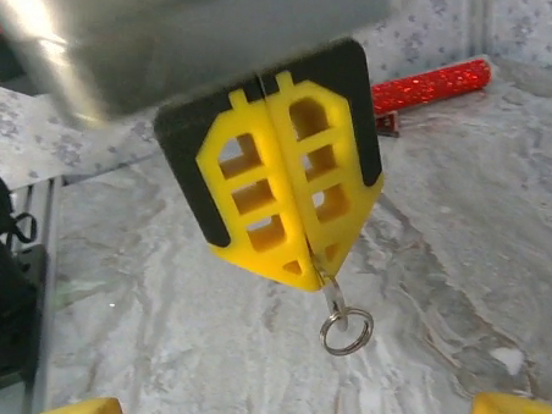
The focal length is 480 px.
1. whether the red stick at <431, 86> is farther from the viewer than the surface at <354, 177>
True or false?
true
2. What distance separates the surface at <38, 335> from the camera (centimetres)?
roughly 40.3cm
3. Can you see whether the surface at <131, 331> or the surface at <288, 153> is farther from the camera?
the surface at <131, 331>
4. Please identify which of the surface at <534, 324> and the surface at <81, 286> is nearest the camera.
the surface at <534, 324>
